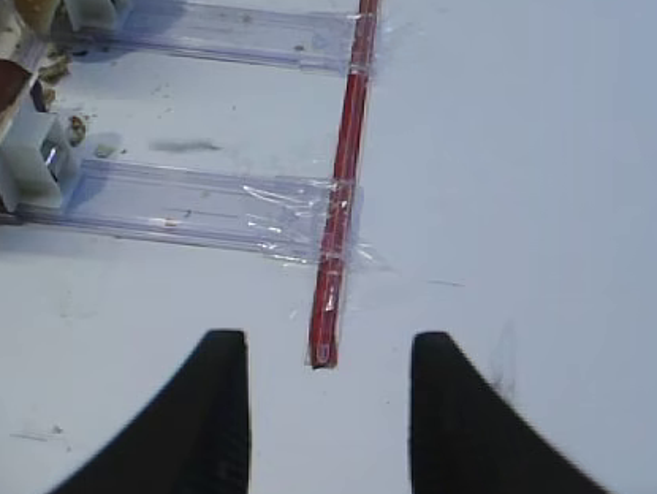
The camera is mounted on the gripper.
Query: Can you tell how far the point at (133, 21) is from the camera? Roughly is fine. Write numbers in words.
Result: Three hundred ninety-five millimetres
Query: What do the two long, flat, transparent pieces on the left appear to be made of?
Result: Clear plastic
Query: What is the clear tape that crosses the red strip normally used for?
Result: Sticking things in place
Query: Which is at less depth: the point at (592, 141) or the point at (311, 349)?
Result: The point at (311, 349)
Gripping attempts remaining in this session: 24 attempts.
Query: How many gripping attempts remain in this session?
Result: 24 attempts
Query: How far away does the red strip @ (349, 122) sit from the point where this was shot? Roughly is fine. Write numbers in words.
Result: Three hundred sixty-four millimetres
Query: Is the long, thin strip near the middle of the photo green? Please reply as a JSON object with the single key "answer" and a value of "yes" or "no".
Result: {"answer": "no"}
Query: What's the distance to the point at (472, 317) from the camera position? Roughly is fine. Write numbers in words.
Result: Three hundred fifteen millimetres
